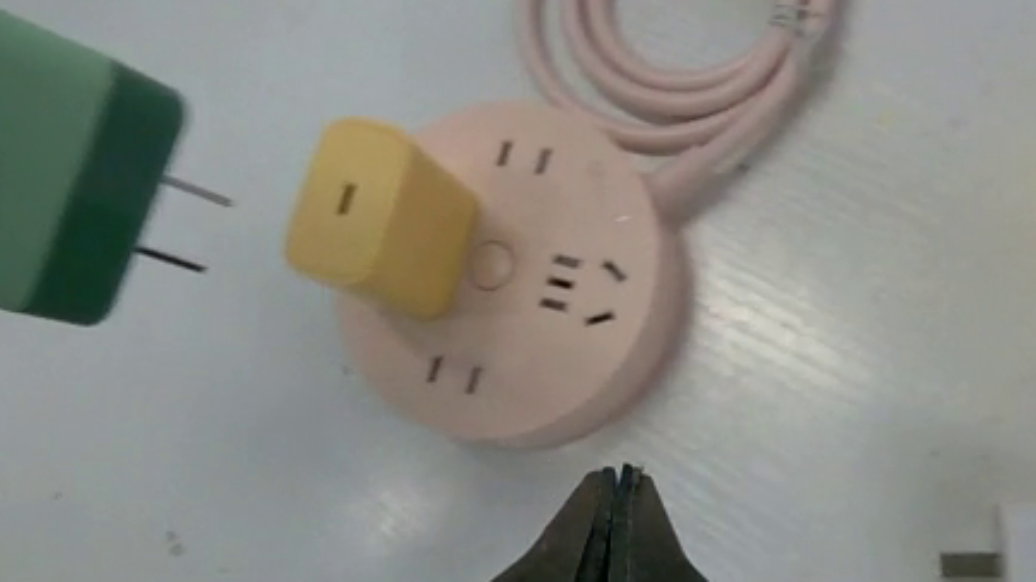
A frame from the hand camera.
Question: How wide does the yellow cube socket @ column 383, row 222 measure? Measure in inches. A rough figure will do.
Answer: 2in

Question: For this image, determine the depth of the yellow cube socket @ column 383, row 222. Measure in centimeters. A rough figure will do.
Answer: 23cm

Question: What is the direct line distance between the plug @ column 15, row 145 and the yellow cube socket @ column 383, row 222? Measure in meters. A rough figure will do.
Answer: 0.10m

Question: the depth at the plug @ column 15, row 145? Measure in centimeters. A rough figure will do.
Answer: 13cm

